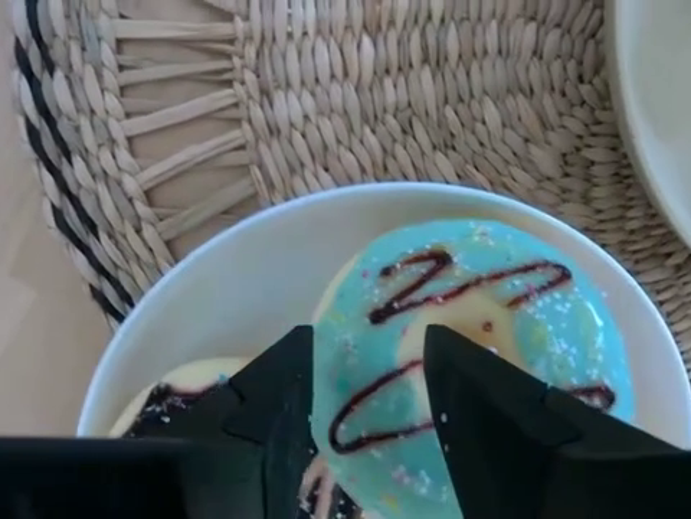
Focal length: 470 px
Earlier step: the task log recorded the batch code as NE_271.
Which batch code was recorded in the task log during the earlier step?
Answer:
The recorded batch code was NE_271.
Straight-line distance, the mint-blue iced donut at 481,325 to the round white plate at 236,281 (metres)? Reply in plain English.
Answer:
I get 0.069 meters.
I'd like the distance from the camera to the round white plate at 236,281. I need it in metres. Reply in plain English.
Answer:
Around 0.136 meters.
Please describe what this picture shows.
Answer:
Two black gripper fingers are positioned over a white dish holding a blue iced donut with dark drizzle and other dark-topped baked goods, beside a woven mat and part of another pale dish.
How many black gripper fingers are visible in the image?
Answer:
Two fingers
camera to the mint-blue iced donut at 481,325 distance pls
I need it in metres. Reply in plain English.
Answer:
Depth: 0.118 meters.
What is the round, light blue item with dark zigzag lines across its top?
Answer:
An iced donut
